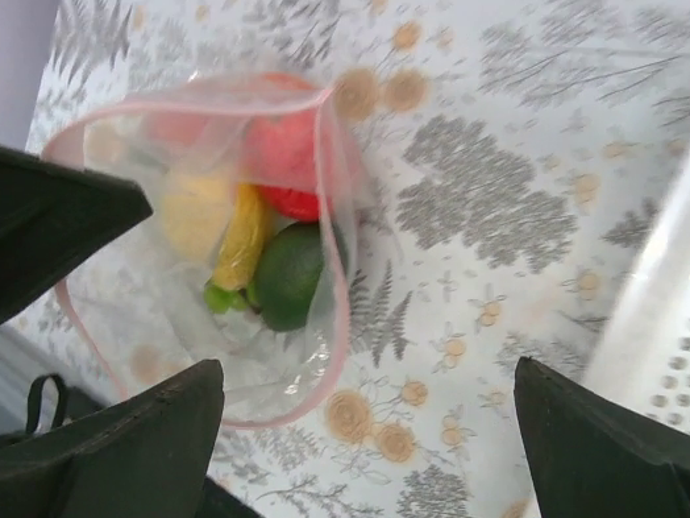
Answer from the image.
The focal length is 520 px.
Side to side, the width of the yellow fruit located at (248, 231) is about 1.0 inches.
A ruler laid along the yellow fruit located at (248, 231) would read about 2.5 inches.
The camera is separated from the bag located at (231, 154) by 12.7 inches.
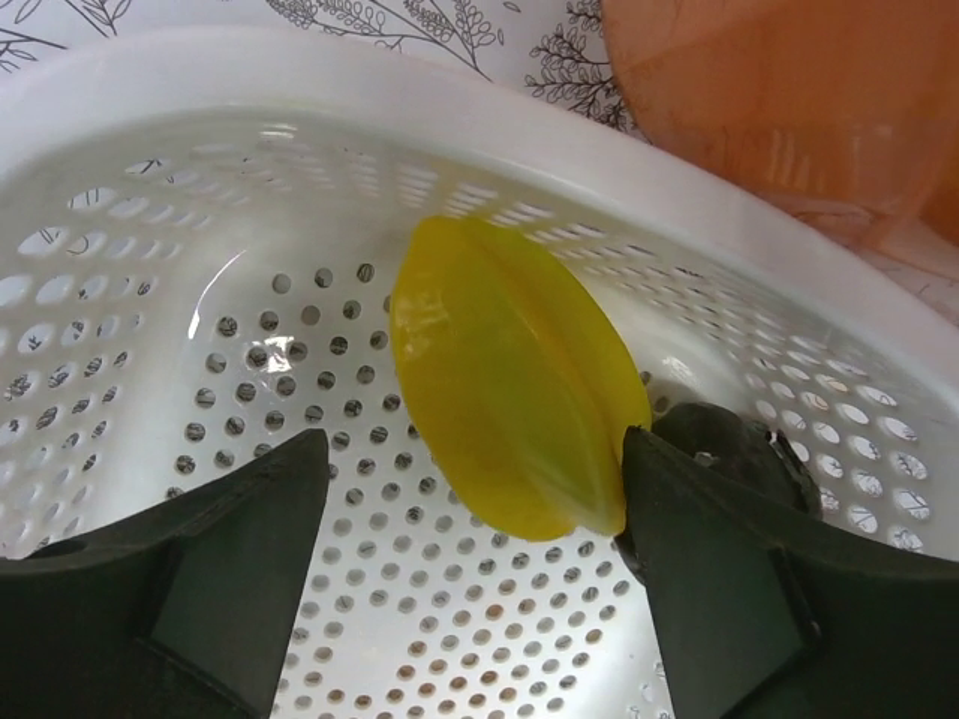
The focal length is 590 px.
The camera is separated from the basket located at (212, 217) by 5.8 inches.
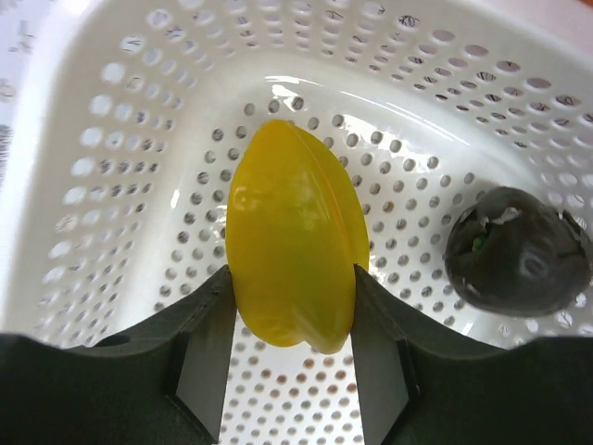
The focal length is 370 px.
The camera is separated from the yellow fruit located at (297, 238) by 4.6 inches.
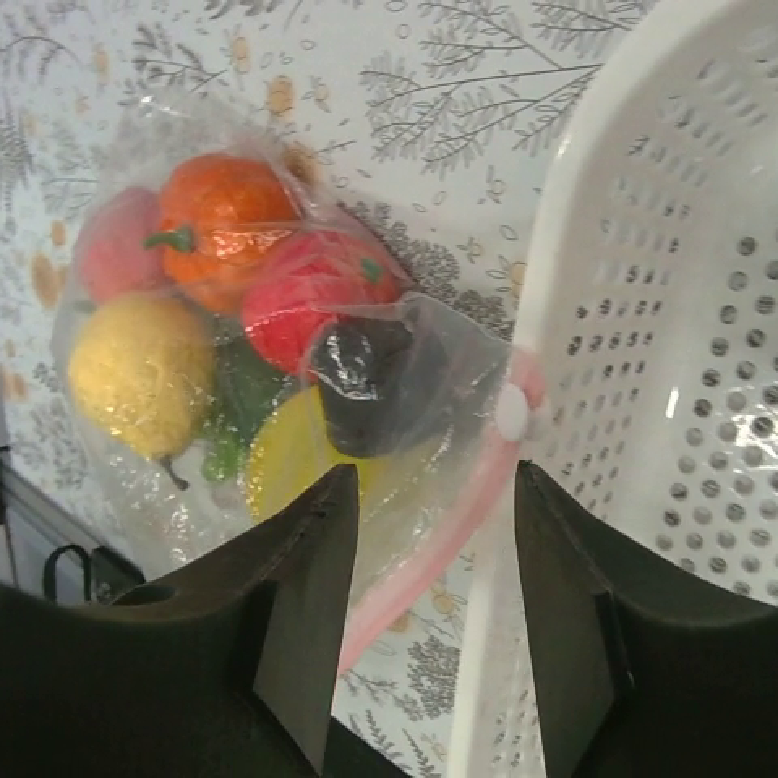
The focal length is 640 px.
The camera is separated from the basket located at (738, 323) by 8.7 inches.
